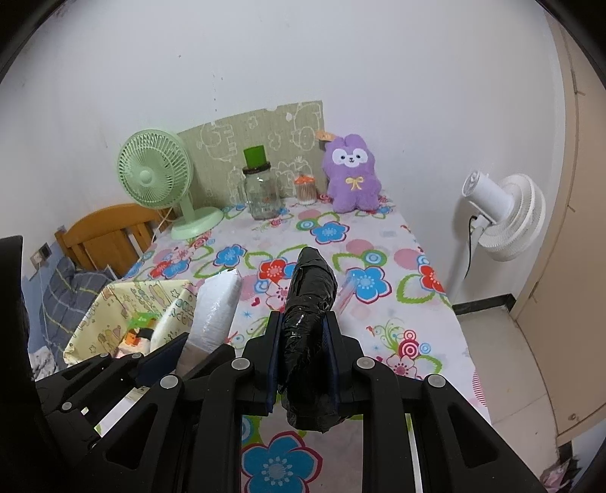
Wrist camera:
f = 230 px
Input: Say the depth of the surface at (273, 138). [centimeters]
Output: It's roughly 60.8 cm from the lens.
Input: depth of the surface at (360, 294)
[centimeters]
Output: It's roughly 34.7 cm from the lens.
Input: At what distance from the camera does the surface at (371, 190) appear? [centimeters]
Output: Depth: 54.1 cm.
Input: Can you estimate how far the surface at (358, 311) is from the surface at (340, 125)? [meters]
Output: I'd say 0.517 m.
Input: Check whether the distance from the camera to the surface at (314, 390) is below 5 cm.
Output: no
